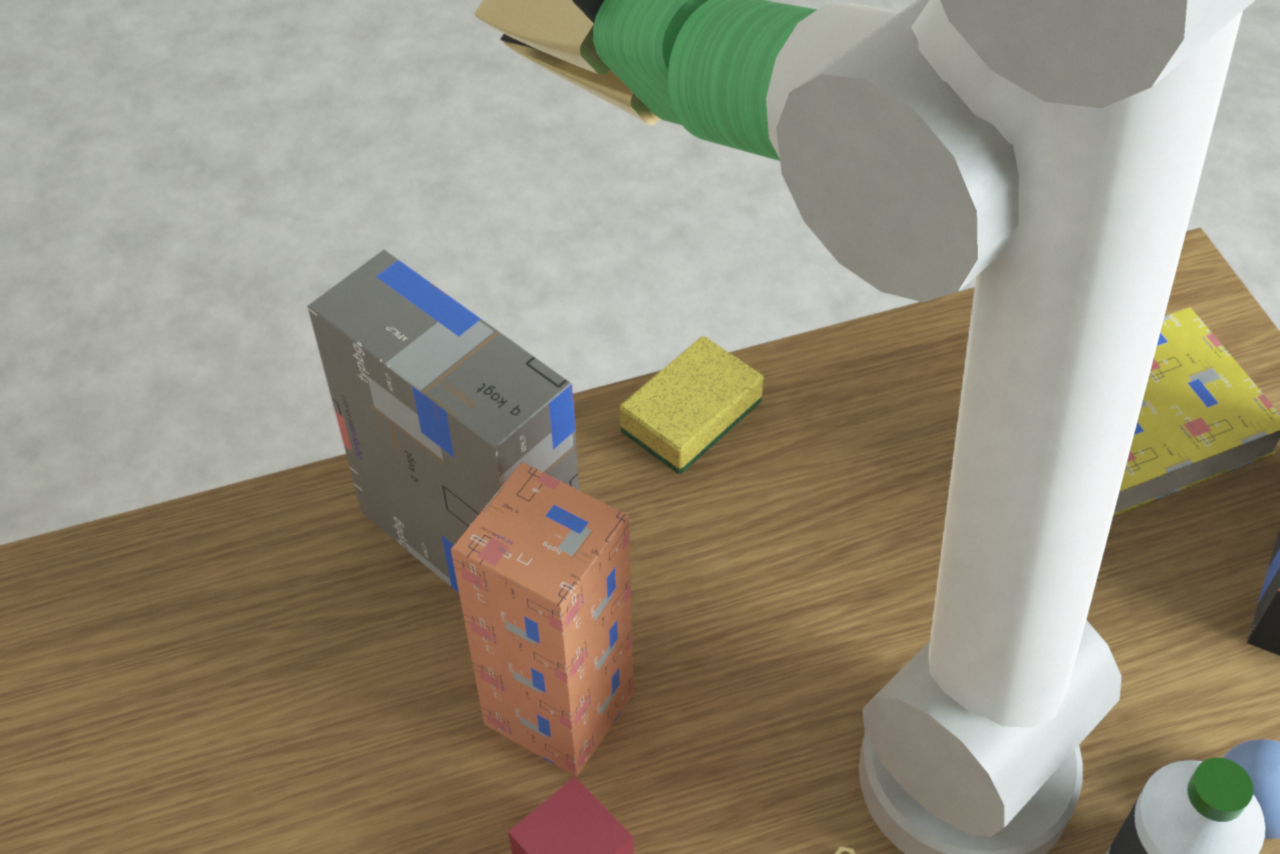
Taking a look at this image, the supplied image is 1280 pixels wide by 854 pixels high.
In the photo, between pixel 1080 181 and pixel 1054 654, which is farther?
pixel 1054 654

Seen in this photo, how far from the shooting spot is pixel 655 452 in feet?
3.63

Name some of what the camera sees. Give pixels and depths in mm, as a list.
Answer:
- box (434,406): 876 mm

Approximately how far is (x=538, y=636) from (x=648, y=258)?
4.920ft

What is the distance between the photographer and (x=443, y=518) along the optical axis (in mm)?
977

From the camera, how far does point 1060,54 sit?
19.79 inches

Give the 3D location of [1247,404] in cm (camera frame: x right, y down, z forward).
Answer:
(41.7, -1.5, 109.4)

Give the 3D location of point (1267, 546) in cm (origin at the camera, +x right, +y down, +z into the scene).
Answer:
(41.8, 8.0, 106.3)

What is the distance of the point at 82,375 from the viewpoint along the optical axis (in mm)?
2180

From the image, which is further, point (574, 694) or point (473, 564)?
point (574, 694)

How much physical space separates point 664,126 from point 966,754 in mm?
1767

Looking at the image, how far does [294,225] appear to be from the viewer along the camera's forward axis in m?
2.35

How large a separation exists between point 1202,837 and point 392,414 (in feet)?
1.64

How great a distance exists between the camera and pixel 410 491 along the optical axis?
0.99 m

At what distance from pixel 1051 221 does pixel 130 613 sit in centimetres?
69.6

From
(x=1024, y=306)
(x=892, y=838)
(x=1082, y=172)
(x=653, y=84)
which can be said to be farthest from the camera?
(x=892, y=838)

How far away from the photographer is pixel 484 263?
2.30m

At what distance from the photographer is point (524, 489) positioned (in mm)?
850
